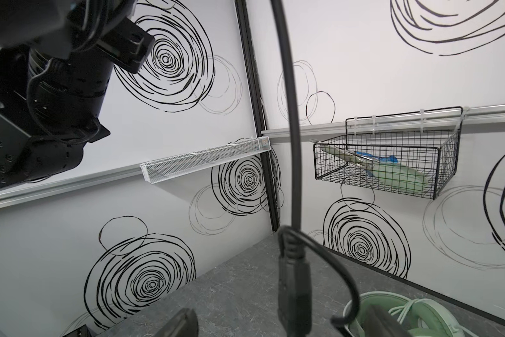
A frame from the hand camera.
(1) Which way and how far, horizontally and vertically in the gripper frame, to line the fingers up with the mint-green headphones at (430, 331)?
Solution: The sideways and vertical offset from the gripper's axis to the mint-green headphones at (430, 331) is 26.0 cm to the right and 27.8 cm down.
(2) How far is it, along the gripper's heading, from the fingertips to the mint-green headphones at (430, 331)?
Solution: 16.5 cm forward.
